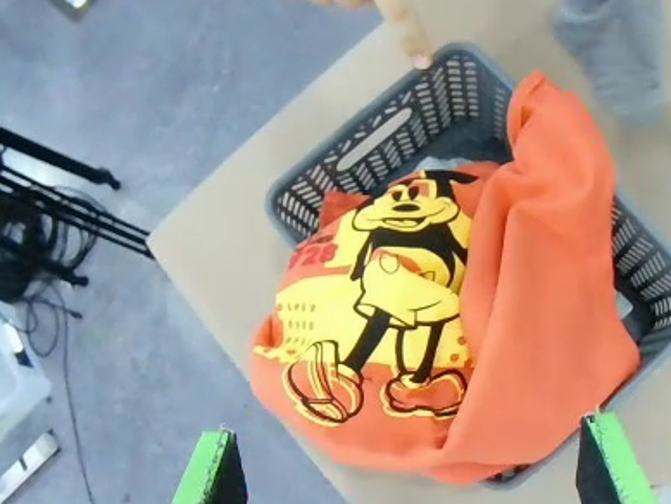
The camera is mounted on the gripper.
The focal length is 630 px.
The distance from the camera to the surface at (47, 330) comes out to 1.7 meters.
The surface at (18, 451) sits 1.7 meters from the camera.
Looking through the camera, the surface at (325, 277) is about 0.4 meters away.
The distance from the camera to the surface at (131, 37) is 1.9 meters.
